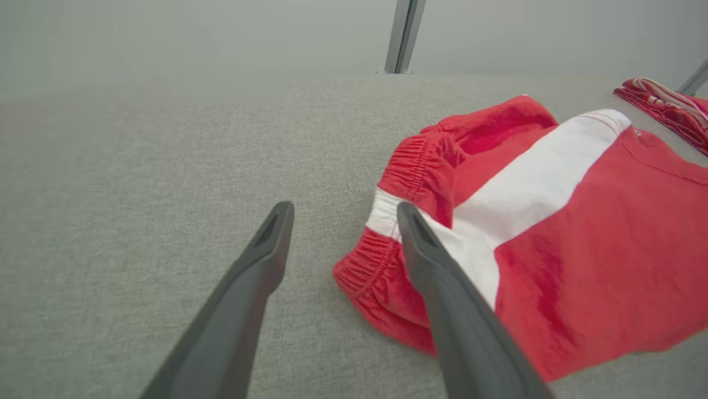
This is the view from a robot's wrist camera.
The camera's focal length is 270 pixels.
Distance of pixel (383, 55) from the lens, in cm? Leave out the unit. 63.9
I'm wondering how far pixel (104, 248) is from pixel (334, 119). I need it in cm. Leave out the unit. 20.9
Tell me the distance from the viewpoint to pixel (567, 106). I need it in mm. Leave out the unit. 346
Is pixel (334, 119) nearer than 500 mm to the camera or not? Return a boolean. True
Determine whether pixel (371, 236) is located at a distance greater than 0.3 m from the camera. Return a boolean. False
